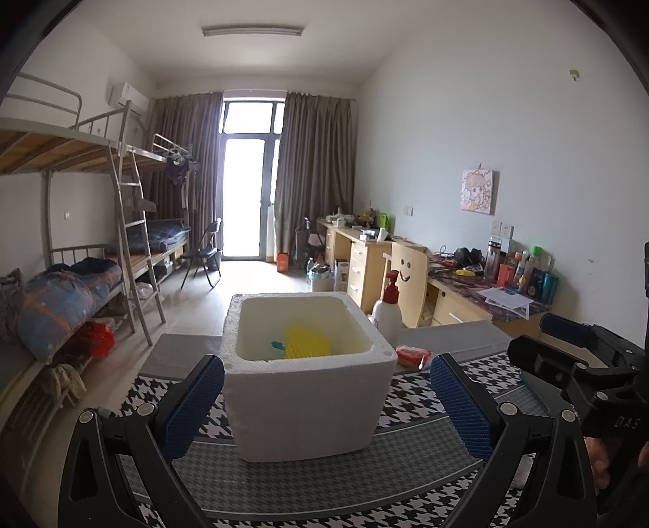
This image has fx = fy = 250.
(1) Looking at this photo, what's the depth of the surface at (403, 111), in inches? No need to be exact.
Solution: 84 inches
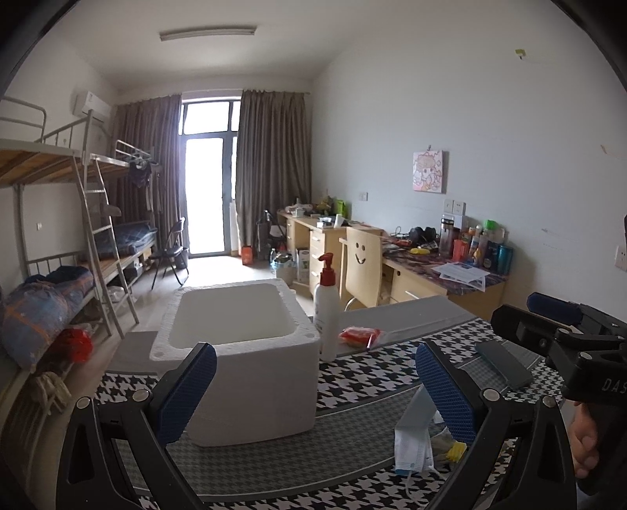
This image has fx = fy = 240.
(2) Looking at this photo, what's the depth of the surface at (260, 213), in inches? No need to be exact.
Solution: 141 inches
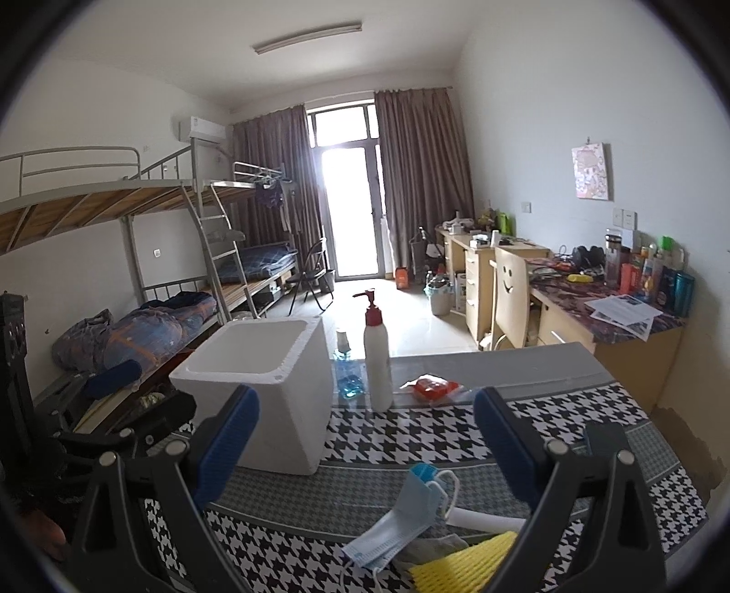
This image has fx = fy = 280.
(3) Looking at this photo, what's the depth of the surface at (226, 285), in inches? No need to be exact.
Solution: 107 inches
